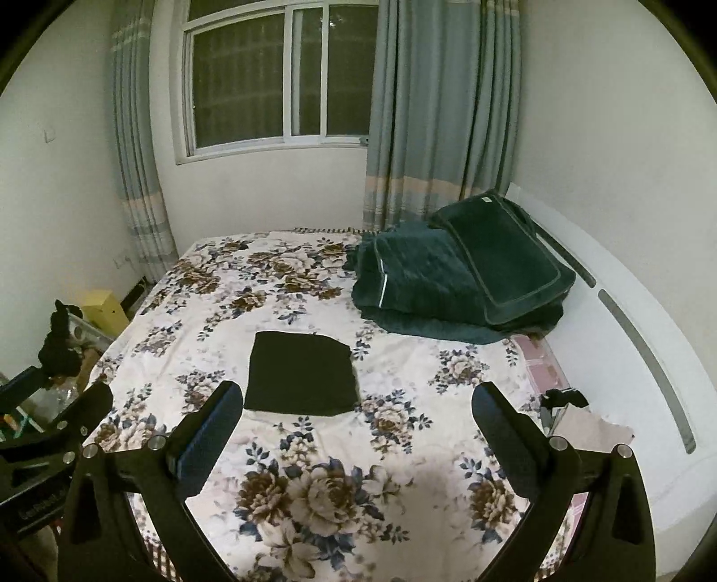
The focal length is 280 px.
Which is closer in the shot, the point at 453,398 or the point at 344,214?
the point at 453,398

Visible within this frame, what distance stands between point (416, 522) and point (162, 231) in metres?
2.189

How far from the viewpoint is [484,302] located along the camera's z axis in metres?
0.976

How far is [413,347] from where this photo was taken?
37.93 inches

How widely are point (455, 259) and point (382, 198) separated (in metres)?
0.748

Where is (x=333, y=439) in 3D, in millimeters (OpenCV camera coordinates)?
(-81, 357, 671)

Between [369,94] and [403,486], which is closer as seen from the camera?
[403,486]

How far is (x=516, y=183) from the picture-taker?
1276mm

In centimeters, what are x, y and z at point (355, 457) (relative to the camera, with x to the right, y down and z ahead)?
(-2.1, 39.2, 63.5)

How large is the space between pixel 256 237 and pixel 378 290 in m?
0.900

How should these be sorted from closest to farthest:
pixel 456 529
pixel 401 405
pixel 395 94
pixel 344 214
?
pixel 456 529, pixel 401 405, pixel 395 94, pixel 344 214

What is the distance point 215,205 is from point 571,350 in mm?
2154

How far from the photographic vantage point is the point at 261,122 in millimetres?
1483

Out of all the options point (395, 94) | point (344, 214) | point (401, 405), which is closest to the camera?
point (401, 405)

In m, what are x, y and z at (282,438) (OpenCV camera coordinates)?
(-0.213, 0.354, 0.655)

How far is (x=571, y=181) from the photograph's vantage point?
84.6 centimetres

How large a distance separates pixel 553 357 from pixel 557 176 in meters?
0.788

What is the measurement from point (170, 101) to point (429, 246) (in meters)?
1.891

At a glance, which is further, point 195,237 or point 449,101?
point 195,237

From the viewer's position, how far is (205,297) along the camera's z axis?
1074mm

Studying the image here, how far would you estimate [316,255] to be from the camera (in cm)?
137.5

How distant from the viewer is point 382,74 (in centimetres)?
114.0

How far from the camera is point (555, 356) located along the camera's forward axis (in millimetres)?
936
